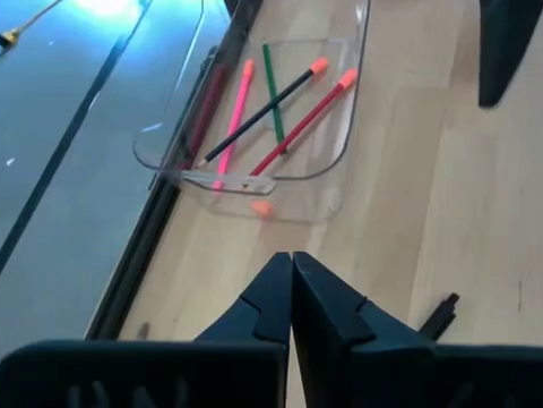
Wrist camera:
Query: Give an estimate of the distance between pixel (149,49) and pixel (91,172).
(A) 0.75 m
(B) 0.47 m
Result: (A)
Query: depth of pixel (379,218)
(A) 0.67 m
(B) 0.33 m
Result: (B)
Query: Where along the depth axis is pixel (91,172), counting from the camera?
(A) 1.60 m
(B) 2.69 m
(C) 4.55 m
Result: (A)
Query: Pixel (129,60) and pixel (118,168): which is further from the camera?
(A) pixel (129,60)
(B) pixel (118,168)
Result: (A)
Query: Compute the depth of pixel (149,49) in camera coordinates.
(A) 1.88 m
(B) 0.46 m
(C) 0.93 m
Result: (A)
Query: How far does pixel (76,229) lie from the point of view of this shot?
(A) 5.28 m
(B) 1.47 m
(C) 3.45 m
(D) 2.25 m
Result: (B)
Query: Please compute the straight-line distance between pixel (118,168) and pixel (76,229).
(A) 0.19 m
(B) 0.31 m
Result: (B)
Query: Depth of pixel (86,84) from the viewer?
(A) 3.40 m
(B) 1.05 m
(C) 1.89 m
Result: (C)
